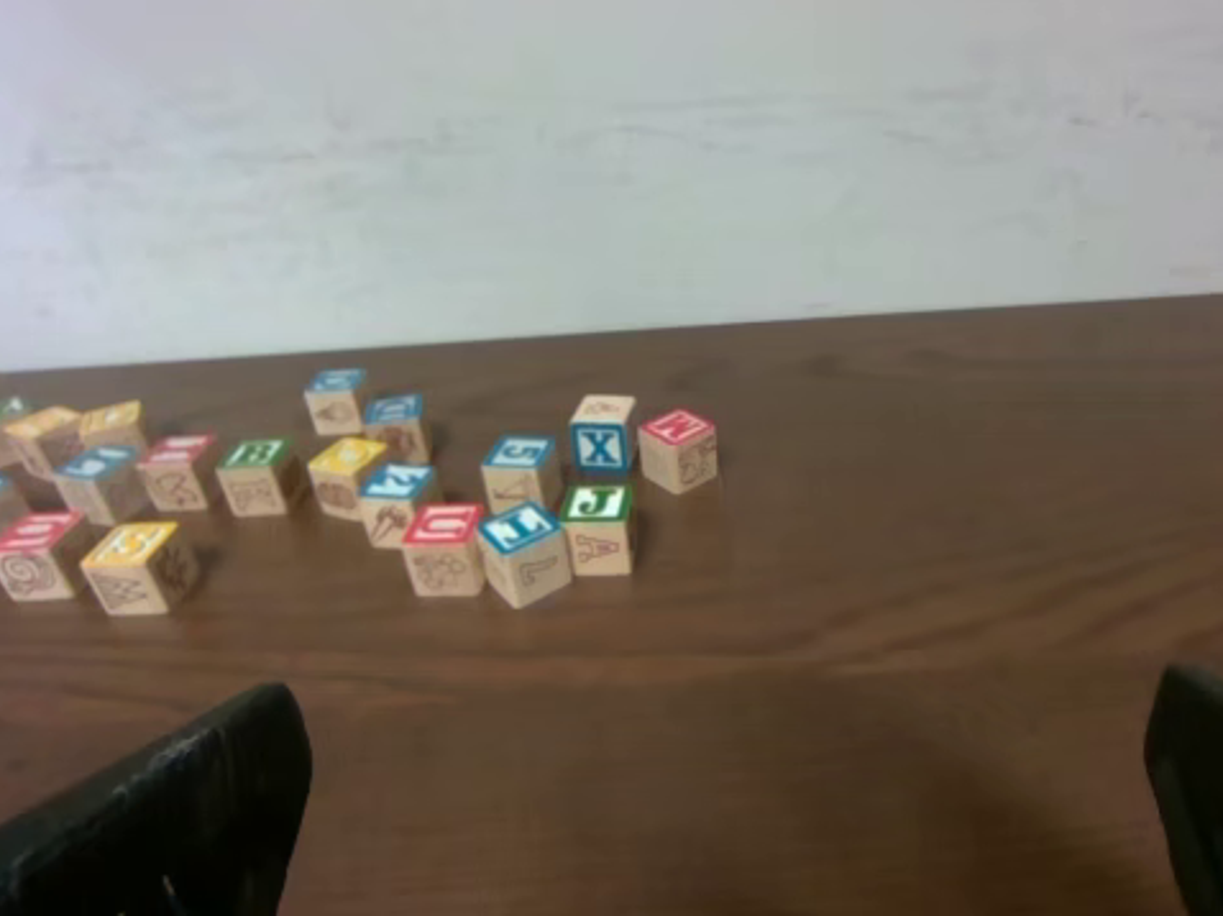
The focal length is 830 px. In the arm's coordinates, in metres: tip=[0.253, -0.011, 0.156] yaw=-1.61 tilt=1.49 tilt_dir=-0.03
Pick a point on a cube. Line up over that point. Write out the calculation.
Cube: pixel (438, 543)
Where the gripper would land: below the picture
Offset right in the picture ≈ -0.129 m
Offset up in the picture ≈ 0.227 m
Picture right, in the arm's axes = (cos(yaw), sin(yaw)) = (cos(-1.61), sin(-1.61)) = (-0.039, -0.999)
Picture up, in the arm's axes = (-sin(yaw), cos(yaw)) = (0.999, -0.039)
Move = offset right × picture right + offset up × picture up = -0.129 × (-0.039, -0.999) + 0.227 × (0.999, -0.039) = (0.232, 0.120) m
Target = tip + move = (0.253, -0.011) + (0.232, 0.120) = (0.485, 0.109) m
Distance to move = √(0.232² + 0.120²) = 0.261 m
Already lined up (within 0.02 m)? 0.261 ≥ 0.02, so no
